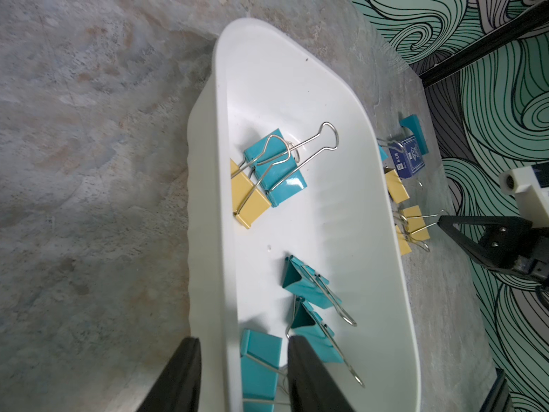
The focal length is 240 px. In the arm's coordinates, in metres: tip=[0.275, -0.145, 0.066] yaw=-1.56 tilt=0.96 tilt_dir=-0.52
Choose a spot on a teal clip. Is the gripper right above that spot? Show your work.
Teal clip: at (260, 364)
Where the gripper would land: (244, 348)
Offset right in the picture ~ 0.038 m
Offset up in the picture ~ -0.017 m
Picture right, in the arm's axes = (cos(yaw), sin(yaw)) = (cos(-1.56), sin(-1.56)) = (0.011, -1.000)
Picture up, in the arm's axes = (-sin(yaw), cos(yaw)) = (1.000, 0.011)
Move = offset right * picture right + offset up * picture up = 0.038 * (0.011, -1.000) + (-0.017) * (1.000, 0.011) = (-0.017, -0.038) m
New position = tip + move = (0.275, -0.145) + (-0.017, -0.038) = (0.258, -0.183) m
Length of the move = sqrt((-0.017)**2 + (-0.038)**2) = 0.042 m
Lined up (within 0.02 m)? 0.042 >= 0.02, so no
